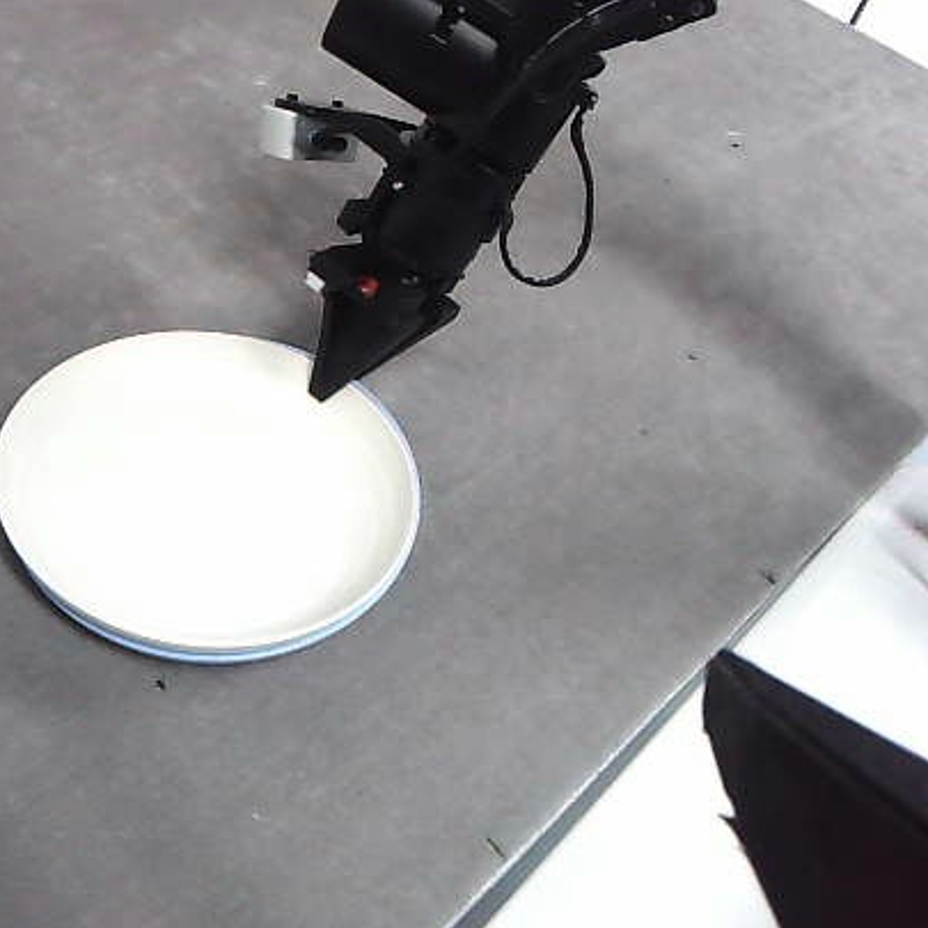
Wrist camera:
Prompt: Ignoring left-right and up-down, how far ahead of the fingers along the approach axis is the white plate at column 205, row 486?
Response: The white plate at column 205, row 486: 0.380 meters.

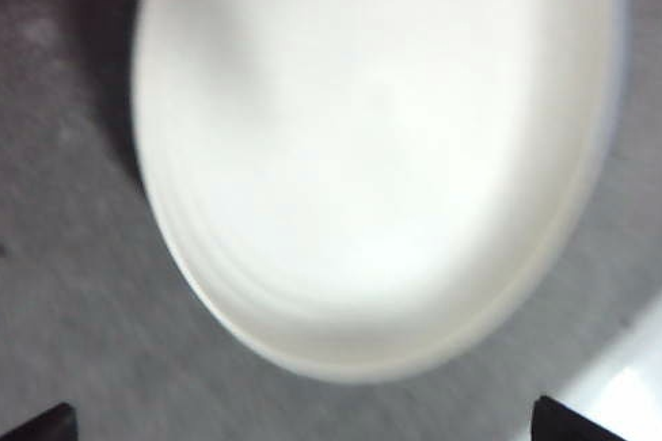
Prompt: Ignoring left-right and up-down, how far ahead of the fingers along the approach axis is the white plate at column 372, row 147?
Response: The white plate at column 372, row 147: 0.131 meters.

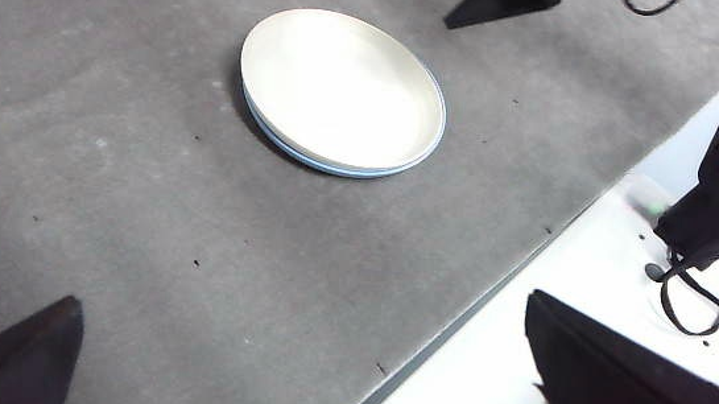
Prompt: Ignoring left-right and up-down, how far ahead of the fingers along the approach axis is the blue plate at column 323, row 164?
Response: The blue plate at column 323, row 164: 0.389 meters.

